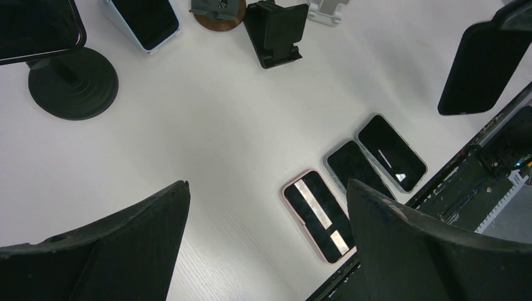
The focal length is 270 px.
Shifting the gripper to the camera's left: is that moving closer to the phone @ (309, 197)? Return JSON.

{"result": "no"}

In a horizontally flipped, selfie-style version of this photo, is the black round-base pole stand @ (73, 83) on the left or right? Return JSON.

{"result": "right"}

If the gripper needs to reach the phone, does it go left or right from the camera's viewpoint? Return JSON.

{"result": "right"}

